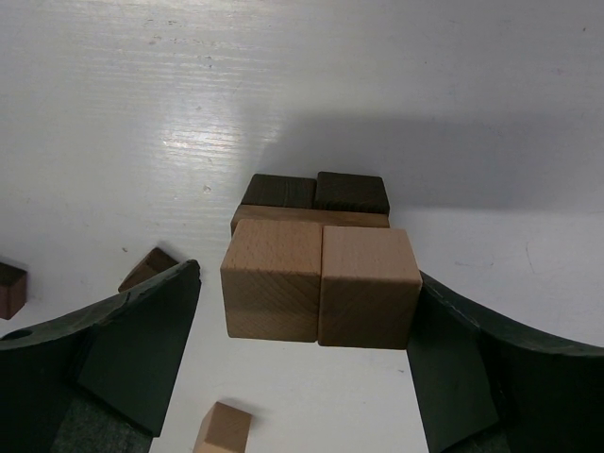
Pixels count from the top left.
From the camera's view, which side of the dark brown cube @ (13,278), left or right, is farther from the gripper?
left
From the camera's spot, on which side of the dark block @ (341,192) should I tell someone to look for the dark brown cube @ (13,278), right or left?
left
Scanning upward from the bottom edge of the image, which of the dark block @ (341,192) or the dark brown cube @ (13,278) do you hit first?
the dark brown cube
